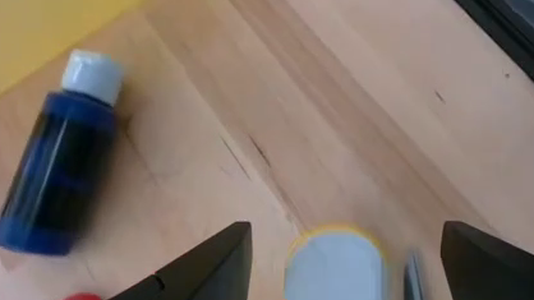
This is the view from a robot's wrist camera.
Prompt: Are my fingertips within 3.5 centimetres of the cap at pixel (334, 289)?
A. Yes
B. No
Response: A

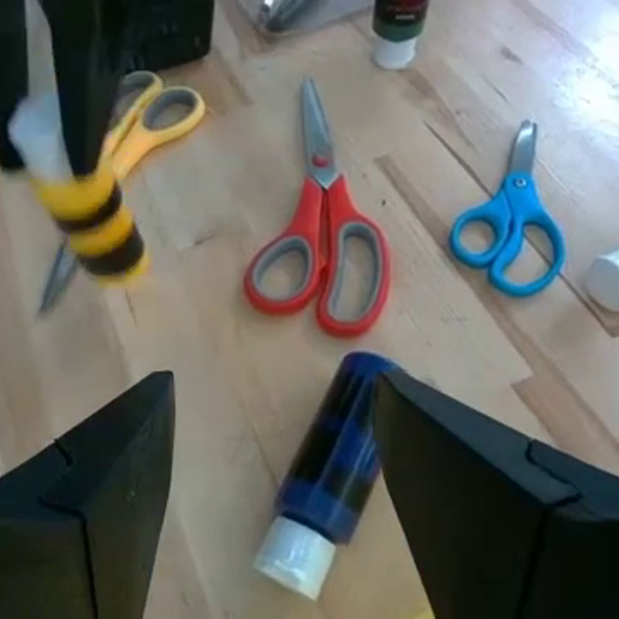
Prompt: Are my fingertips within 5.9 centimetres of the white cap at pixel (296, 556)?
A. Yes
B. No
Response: B

